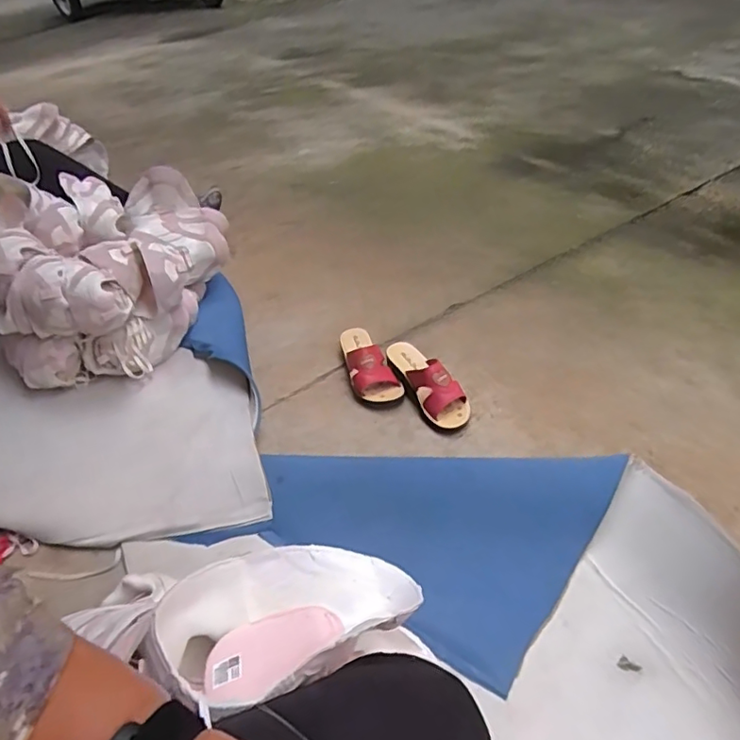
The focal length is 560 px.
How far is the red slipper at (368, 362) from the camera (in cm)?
112.6
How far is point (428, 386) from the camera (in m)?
1.02
